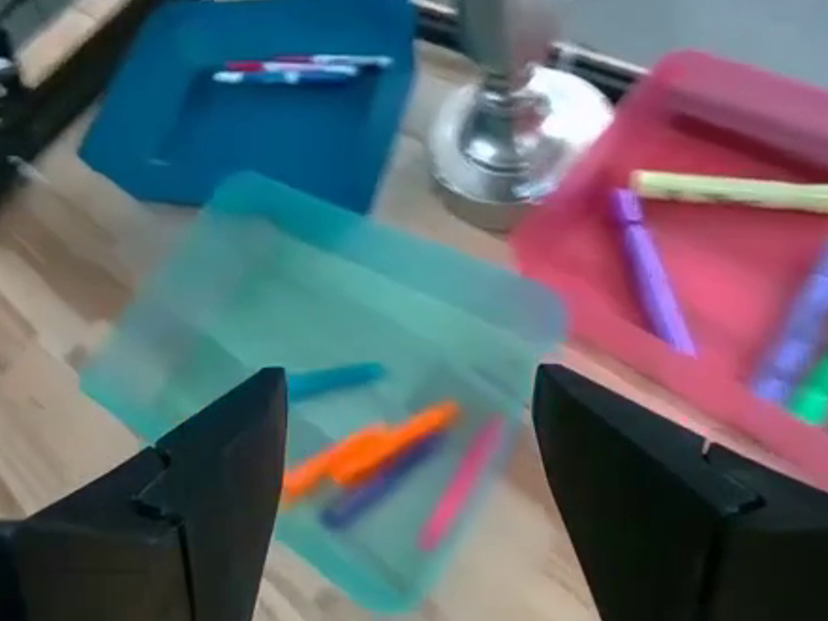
[INFO] lateral move to align with the pink plastic bin at pixel (800, 173): 26.6 cm to the right
[INFO] fingertips to the pink plastic bin at pixel (800, 173) along approach axis: 28.5 cm
